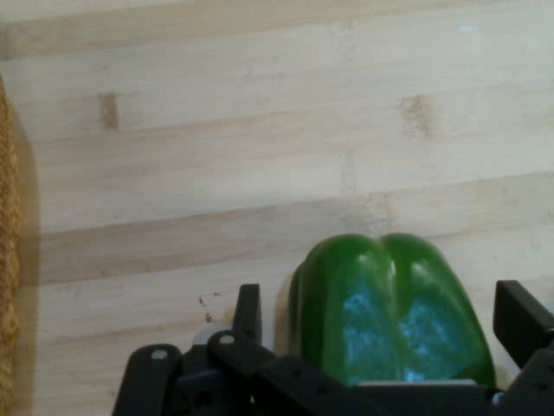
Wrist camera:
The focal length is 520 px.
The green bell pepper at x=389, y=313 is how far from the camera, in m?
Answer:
0.174 metres, roughly.
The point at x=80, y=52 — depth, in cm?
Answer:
Somewhere near 27.9 centimetres.
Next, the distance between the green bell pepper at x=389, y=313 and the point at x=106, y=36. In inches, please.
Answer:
About 8.3 inches.
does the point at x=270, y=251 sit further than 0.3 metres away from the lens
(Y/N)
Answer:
N.
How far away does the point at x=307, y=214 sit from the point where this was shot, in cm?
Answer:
I'd say 24.7 centimetres.
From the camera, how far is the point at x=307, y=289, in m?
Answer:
Approximately 0.187 metres.
